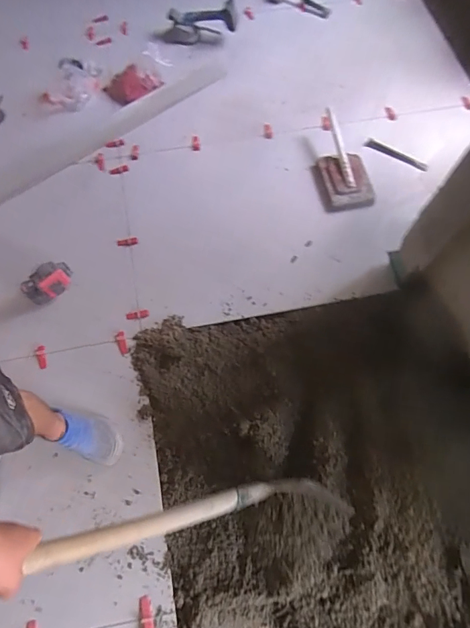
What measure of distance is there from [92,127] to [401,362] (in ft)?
4.849

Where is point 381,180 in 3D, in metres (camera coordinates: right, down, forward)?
(0.600, -0.549, 1.706)

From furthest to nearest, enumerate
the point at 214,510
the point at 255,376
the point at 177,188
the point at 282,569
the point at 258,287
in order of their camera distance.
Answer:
1. the point at 177,188
2. the point at 258,287
3. the point at 255,376
4. the point at 282,569
5. the point at 214,510

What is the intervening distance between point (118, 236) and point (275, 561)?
1112mm

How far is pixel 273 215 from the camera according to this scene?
152.0 cm

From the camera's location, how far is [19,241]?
55.66 inches

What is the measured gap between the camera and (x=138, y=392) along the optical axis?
48.44 inches

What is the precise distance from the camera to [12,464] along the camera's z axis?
1.111m

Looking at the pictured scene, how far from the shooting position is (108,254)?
1.403 m

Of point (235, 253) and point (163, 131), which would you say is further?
point (163, 131)

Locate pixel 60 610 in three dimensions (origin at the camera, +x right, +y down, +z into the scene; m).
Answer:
(-0.449, 0.758, 1.021)

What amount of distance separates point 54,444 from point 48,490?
0.396 feet

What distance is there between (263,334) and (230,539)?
1.917ft

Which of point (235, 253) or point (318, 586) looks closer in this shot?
point (318, 586)

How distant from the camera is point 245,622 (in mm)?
1022

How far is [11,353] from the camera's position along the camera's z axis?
1239mm

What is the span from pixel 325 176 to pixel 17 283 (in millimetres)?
1157

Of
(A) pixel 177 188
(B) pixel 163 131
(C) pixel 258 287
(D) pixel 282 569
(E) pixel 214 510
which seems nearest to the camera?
(E) pixel 214 510

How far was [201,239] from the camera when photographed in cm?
147.3

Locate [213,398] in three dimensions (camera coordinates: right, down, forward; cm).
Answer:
(-6.5, 25.2, 121.0)

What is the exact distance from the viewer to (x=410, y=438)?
4.081ft

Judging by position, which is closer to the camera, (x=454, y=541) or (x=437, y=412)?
(x=454, y=541)

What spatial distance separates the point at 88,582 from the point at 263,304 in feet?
3.050
